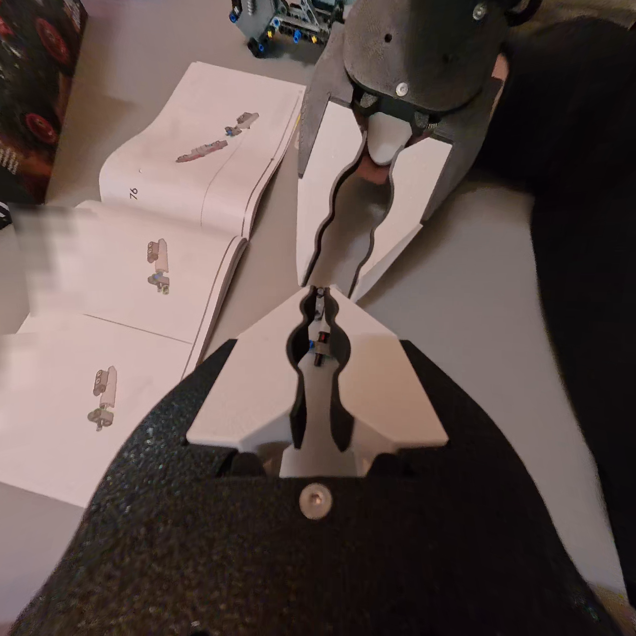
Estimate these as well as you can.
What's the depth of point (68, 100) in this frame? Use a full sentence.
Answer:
The range from the camera to point (68, 100) is 25.7cm.
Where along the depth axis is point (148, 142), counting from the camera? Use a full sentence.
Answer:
The distance from the camera to point (148, 142) is 23.3cm.
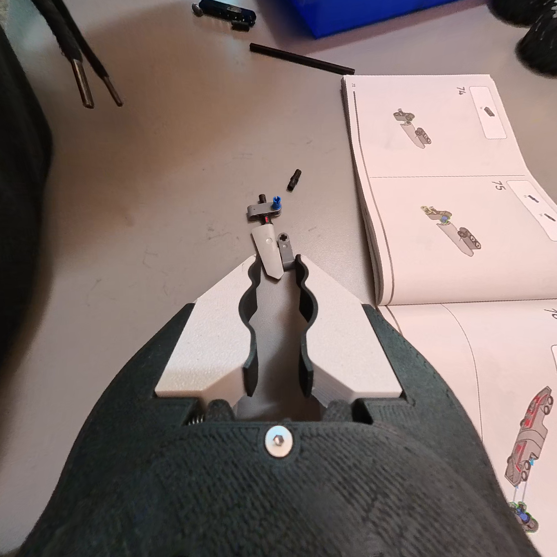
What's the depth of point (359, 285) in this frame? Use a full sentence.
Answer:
The range from the camera to point (359, 285) is 15.1cm.
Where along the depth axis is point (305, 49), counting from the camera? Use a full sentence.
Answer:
The distance from the camera to point (305, 49) is 20.9cm.
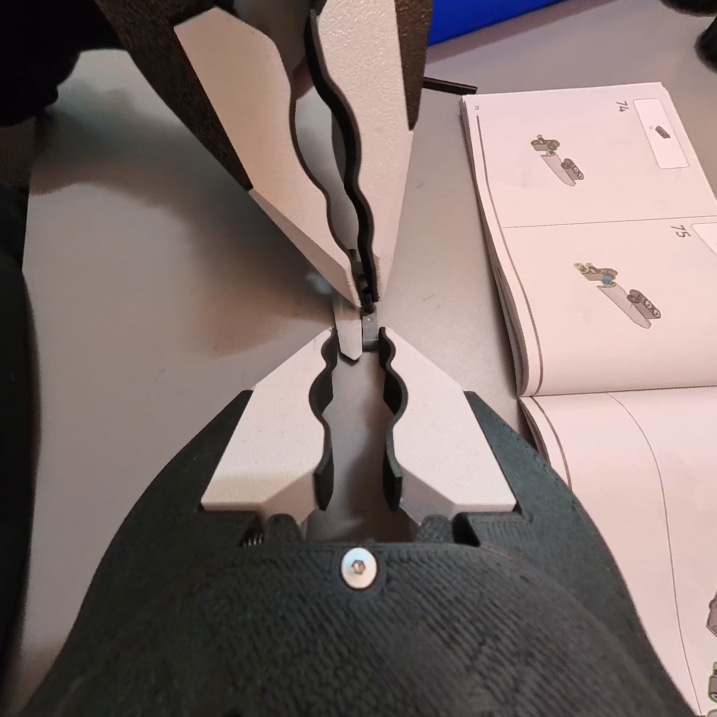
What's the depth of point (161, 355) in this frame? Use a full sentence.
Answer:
The range from the camera to point (161, 355) is 15.8cm.
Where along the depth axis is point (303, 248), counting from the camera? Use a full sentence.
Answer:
The distance from the camera to point (303, 248) is 12.1cm.
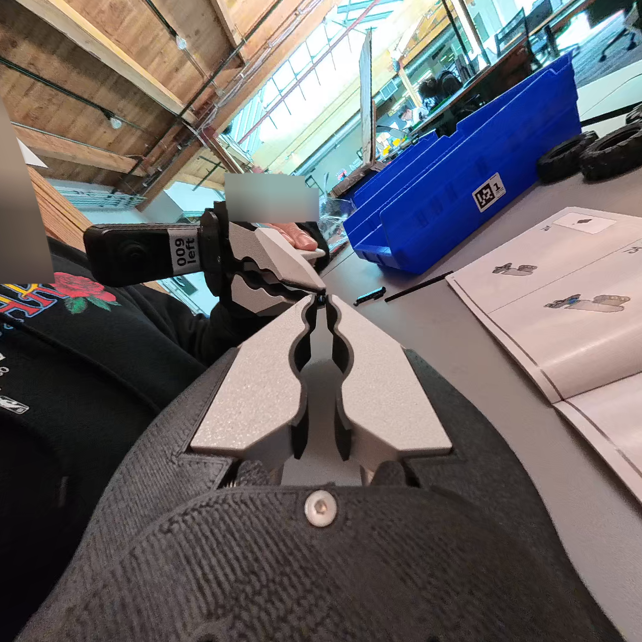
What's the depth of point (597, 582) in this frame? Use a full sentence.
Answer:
The range from the camera to point (597, 582) is 9.5cm.
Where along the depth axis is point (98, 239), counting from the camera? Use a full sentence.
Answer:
The distance from the camera to point (98, 239) is 18.4cm.
